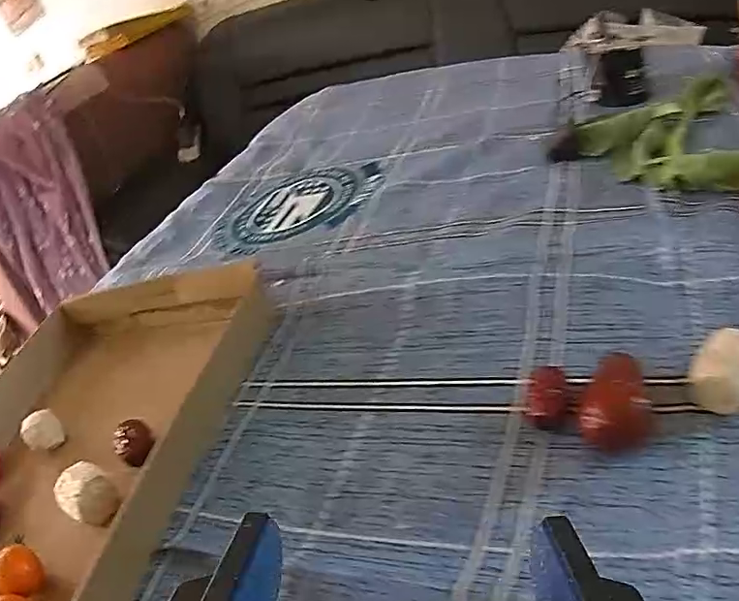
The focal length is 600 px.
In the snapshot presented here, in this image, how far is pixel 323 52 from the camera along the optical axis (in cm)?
148.8

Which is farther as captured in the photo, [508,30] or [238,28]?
[238,28]

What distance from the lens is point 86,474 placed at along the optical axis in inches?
10.45

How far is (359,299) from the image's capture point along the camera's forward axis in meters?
0.363

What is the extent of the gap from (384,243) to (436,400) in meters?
0.162

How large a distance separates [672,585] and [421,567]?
9.3 centimetres

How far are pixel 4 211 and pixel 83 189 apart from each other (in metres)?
0.226

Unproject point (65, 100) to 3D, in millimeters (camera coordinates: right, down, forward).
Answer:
(-863, -590, 1474)

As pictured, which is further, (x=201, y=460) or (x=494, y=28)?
(x=494, y=28)

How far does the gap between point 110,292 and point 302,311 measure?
0.161m

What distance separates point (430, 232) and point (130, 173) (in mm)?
1468

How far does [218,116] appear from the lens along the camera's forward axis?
1.723m

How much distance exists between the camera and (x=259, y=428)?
301 millimetres

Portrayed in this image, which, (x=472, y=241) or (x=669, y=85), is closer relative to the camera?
(x=472, y=241)

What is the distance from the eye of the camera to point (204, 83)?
1718 millimetres

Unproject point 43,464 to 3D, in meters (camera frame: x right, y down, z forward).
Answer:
(-0.213, 0.099, 0.333)

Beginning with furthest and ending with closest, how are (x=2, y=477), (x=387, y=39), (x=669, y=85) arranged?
(x=387, y=39) → (x=669, y=85) → (x=2, y=477)

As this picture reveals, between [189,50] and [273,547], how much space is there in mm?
2038

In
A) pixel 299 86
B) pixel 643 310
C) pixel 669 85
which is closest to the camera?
pixel 643 310

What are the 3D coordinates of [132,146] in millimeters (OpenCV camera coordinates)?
(-701, -468, 1631)

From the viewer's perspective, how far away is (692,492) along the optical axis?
0.190m

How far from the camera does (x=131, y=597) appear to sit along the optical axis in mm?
228

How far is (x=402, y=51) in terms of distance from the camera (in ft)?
4.552
